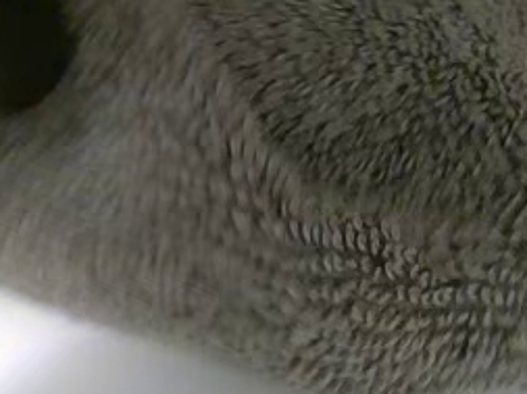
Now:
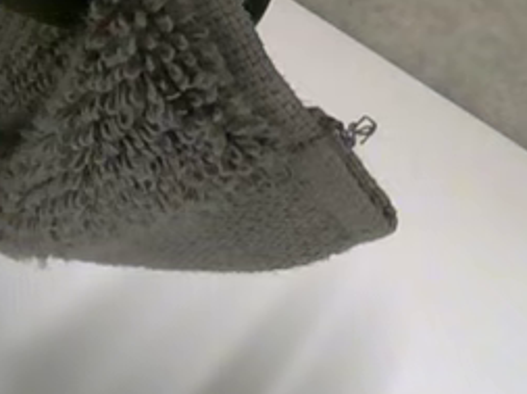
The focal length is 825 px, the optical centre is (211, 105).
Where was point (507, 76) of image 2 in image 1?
out of view
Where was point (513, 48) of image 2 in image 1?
out of view
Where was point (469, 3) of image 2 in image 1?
out of view
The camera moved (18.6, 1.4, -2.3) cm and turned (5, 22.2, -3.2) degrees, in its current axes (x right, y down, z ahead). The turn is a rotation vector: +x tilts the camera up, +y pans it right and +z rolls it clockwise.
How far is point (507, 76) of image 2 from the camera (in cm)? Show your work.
Match in image 1: out of view, so can't triangulate
Depth ≈ 65.0 cm
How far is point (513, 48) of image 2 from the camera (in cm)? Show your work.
Match in image 1: out of view, so can't triangulate
Depth ≈ 64.4 cm
